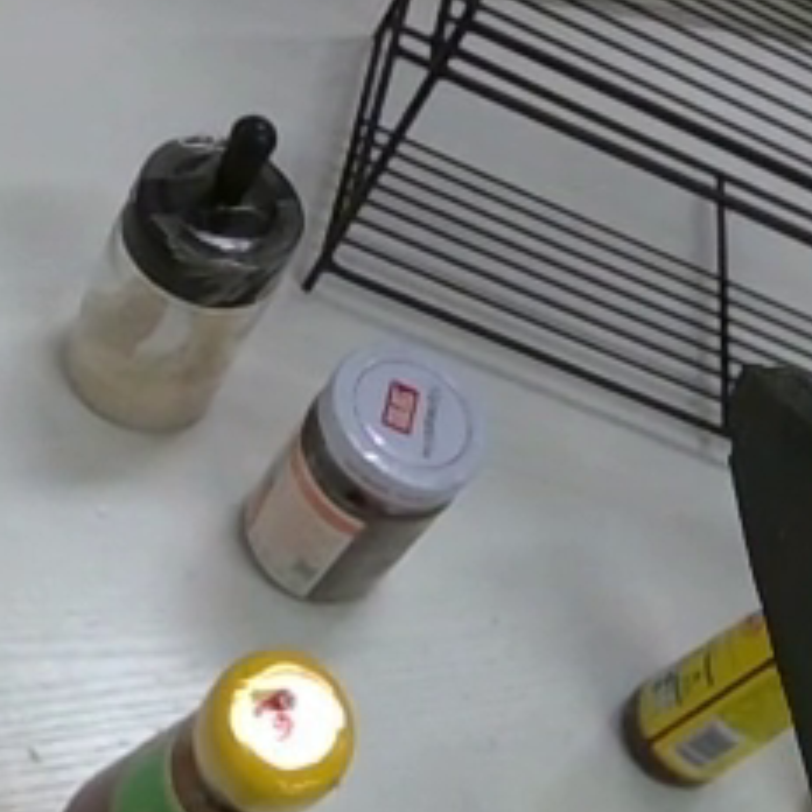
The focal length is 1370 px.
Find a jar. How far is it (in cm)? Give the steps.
Location: (386, 449)
Edge pixels: (302, 424), (423, 530)
Apparent size = √((423 − 302)² + (530 − 424)²) = 161 px
Actual size ≈ 5.6 cm
Distance = focal length × actual size ÷ apparent size = 1370 × 5.6 ÷ 161 = 47.7 cm
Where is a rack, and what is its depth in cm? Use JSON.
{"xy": [582, 22], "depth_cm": 85.0}
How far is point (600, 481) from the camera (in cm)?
62.1
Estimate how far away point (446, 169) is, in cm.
71.0
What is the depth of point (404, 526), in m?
0.480
